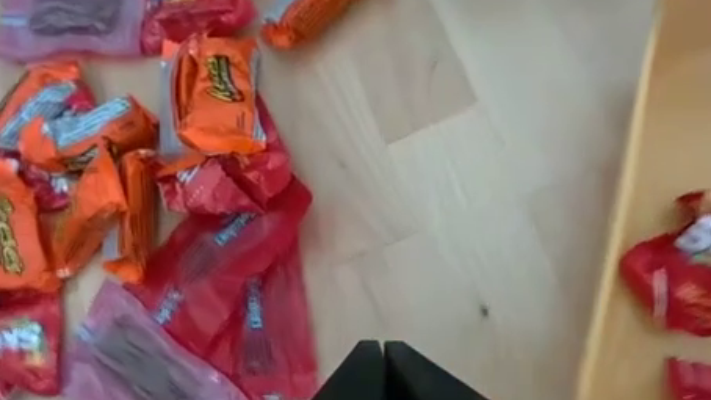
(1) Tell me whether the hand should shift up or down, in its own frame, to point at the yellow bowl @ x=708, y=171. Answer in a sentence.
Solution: To aim directly at the yellow bowl @ x=708, y=171, the end effector must shift, in its own frame, up.
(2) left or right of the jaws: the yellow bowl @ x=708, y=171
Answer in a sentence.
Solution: The yellow bowl @ x=708, y=171 is positioned to the gripper's right.
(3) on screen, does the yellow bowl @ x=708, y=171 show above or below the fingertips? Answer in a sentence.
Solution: The yellow bowl @ x=708, y=171 appears above the fingertips in the shot.
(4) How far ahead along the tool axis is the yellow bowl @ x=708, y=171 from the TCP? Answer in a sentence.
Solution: The gripper's remaining advance to be level with the yellow bowl @ x=708, y=171 is 11.1 cm.
